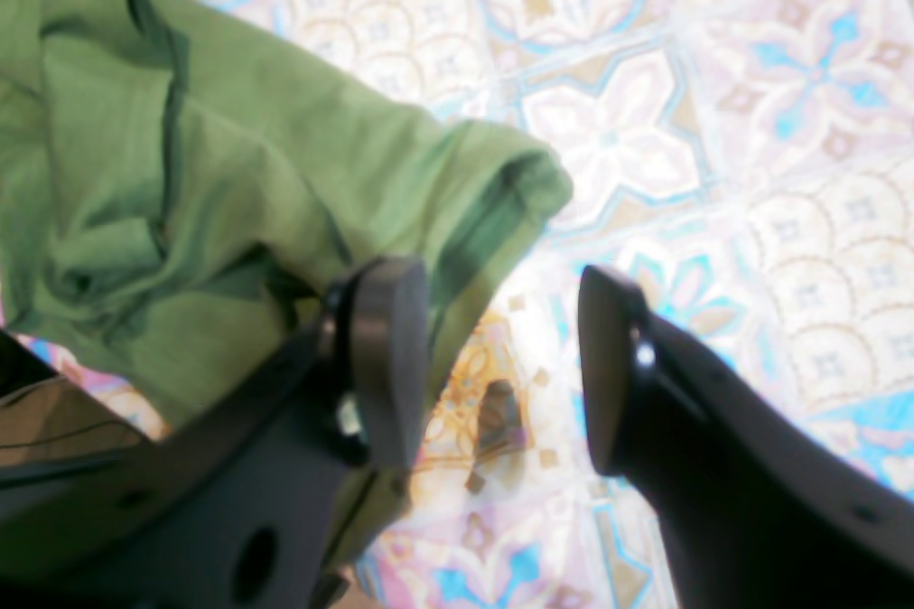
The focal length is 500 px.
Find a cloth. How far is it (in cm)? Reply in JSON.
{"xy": [178, 165], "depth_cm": 19.8}
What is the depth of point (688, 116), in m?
0.213
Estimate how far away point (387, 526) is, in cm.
21.0
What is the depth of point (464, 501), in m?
0.207
